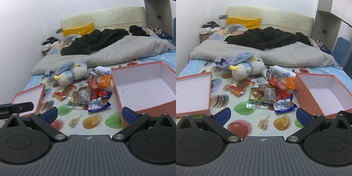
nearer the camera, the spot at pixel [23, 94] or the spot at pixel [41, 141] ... the spot at pixel [41, 141]
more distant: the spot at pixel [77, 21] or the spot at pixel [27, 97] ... the spot at pixel [77, 21]
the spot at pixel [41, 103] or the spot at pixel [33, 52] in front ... the spot at pixel [41, 103]
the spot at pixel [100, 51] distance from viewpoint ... 0.836 m
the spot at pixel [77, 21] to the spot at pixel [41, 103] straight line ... 1.812 m
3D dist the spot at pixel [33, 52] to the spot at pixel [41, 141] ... 1.953 m
